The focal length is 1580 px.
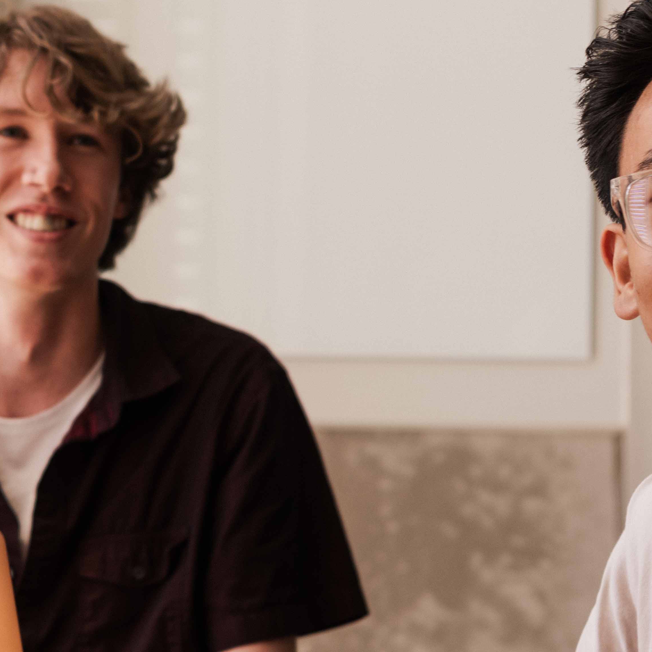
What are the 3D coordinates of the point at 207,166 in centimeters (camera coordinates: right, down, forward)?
(-23, -30, 299)

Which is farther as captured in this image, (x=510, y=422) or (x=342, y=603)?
(x=510, y=422)

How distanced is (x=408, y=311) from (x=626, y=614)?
1688mm

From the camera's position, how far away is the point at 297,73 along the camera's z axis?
2979 mm

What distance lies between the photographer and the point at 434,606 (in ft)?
9.62

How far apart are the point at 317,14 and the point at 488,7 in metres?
0.32

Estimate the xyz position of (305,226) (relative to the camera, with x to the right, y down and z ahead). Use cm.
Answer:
(-4, -19, 300)

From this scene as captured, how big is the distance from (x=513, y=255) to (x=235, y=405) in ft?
3.70

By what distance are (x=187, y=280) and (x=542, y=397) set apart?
704 millimetres

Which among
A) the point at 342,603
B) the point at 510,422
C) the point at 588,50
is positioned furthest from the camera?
the point at 510,422

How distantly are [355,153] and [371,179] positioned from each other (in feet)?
0.19

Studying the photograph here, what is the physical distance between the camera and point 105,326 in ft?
6.64

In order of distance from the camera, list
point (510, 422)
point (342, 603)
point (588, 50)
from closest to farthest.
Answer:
point (588, 50) < point (342, 603) < point (510, 422)

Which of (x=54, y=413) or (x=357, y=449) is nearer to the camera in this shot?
(x=54, y=413)

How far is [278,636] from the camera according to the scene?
183 centimetres

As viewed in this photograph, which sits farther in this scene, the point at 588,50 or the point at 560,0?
the point at 560,0

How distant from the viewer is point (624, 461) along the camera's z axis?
289 cm

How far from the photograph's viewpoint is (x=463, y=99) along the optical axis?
2.96m

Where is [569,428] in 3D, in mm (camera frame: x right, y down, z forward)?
(445, 187, 2910)

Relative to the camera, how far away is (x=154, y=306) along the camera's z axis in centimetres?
206

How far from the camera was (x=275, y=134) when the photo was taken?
9.80ft

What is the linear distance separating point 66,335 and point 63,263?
97mm

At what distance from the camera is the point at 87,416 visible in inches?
76.3
